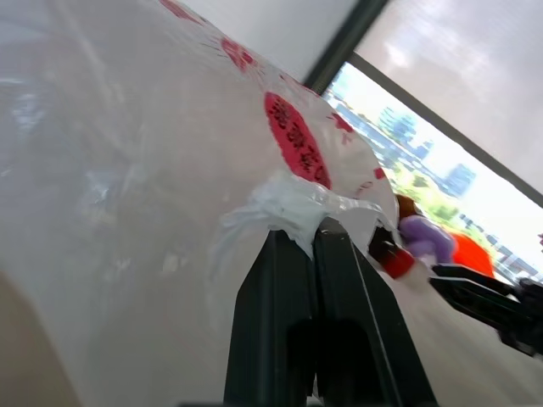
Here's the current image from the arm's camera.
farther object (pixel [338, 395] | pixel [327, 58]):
pixel [327, 58]
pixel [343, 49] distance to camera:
76.9 centimetres
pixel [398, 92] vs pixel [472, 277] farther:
pixel [398, 92]
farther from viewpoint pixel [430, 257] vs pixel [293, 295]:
pixel [430, 257]
